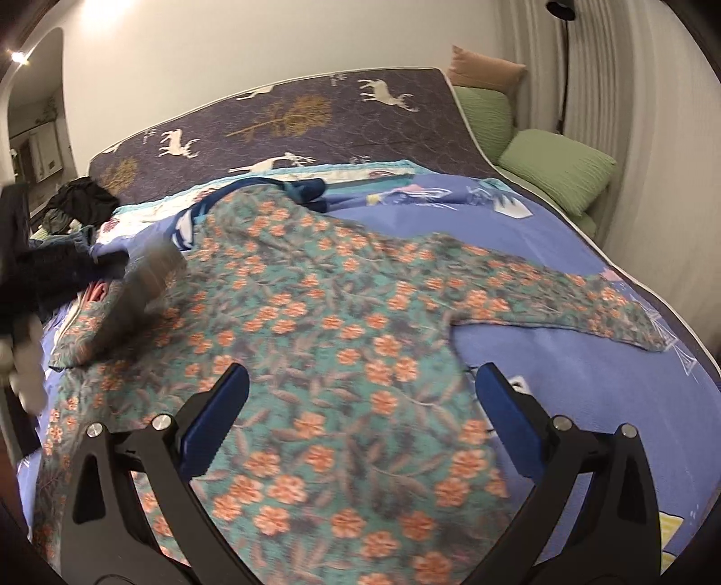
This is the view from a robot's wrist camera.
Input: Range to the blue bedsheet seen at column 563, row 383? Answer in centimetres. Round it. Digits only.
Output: 17
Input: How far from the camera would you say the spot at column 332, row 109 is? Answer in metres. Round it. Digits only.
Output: 0.99
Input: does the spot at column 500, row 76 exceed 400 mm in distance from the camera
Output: yes
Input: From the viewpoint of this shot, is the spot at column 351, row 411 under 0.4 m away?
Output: yes
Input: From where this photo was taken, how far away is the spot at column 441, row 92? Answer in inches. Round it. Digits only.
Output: 40
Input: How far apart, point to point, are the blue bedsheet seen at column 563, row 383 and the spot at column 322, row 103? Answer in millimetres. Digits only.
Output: 1233
